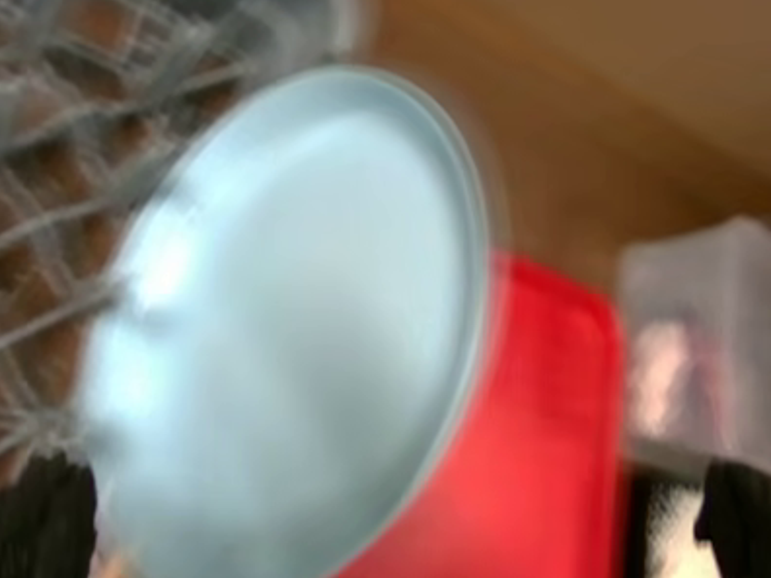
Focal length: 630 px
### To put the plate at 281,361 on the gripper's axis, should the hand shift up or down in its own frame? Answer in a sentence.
Shift down.

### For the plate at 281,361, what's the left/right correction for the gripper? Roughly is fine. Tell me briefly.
4 cm left, approximately.

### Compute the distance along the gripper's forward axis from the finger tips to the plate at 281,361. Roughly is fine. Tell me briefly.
12 cm forward.

